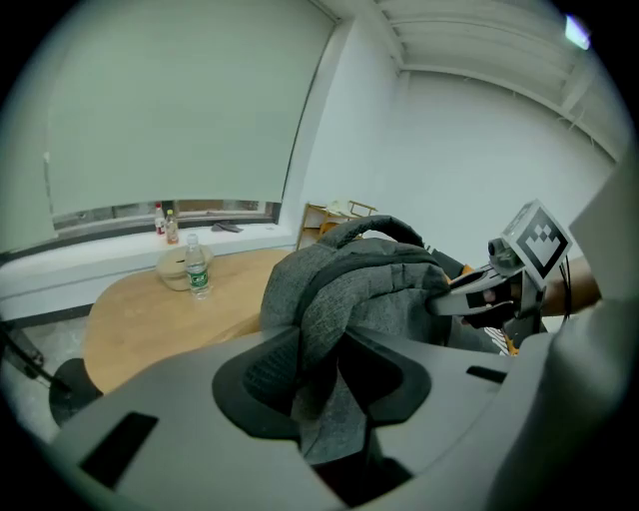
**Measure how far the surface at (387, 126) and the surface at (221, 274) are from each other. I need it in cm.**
266.2 cm

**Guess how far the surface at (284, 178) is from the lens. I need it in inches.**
53.5 in

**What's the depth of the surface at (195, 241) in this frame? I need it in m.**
0.383 m

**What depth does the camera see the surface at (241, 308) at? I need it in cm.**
49.2 cm

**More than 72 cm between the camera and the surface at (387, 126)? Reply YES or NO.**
YES

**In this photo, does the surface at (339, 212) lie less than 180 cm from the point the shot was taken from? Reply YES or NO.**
YES

